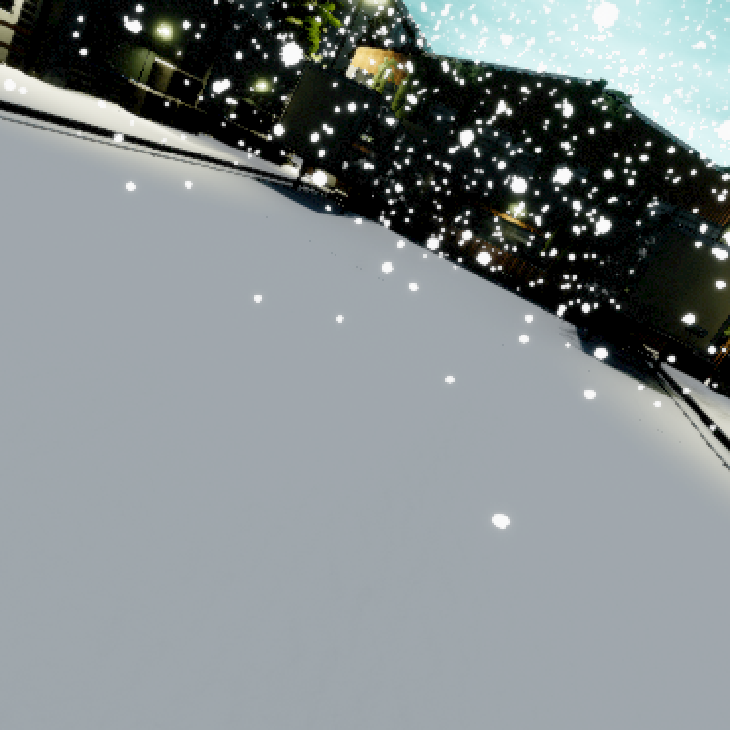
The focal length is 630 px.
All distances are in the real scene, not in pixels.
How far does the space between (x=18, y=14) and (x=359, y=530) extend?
19.6m

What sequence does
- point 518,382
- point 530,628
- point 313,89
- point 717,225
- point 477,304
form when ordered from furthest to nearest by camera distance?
point 717,225 → point 313,89 → point 477,304 → point 518,382 → point 530,628

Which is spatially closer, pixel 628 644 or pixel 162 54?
pixel 628 644

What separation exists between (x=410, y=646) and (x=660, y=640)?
8.45ft

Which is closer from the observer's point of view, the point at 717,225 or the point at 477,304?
the point at 477,304

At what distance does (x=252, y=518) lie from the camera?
3.90 meters

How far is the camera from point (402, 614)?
3816mm

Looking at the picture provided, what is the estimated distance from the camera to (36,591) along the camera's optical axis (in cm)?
262

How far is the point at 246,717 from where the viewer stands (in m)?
2.66

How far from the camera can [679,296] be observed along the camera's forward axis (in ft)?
61.0

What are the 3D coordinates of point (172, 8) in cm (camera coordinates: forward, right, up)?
(2007, -660, 1220)

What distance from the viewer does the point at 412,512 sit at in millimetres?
5017

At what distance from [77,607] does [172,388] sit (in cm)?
235

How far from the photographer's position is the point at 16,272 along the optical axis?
526 cm

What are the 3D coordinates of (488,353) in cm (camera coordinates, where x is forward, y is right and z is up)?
(1245, 228, 27)

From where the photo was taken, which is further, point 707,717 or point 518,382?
point 518,382

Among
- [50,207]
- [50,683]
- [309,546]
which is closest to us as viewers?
[50,683]

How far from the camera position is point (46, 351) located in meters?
4.36

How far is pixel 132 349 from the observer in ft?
16.7

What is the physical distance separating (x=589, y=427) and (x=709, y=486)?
208 cm

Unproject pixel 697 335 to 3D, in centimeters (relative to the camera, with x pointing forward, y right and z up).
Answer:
(1861, 893, 90)

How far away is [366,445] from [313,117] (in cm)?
1719

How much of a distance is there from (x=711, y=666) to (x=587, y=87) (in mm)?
32136
